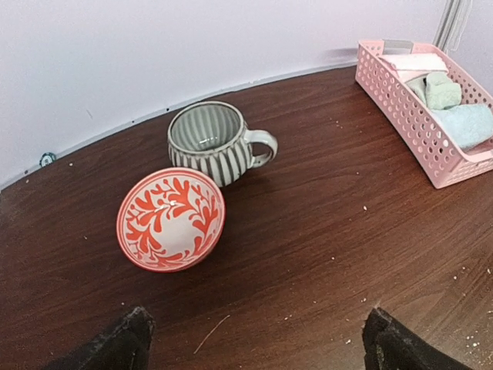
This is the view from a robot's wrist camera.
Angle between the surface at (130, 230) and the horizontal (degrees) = 68 deg
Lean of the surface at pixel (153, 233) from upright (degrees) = 58 deg
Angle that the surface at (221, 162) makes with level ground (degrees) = 75 deg
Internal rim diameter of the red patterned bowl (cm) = 10.6 centimeters
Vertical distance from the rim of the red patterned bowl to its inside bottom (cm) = 4.5 centimeters
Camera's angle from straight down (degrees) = 34 deg
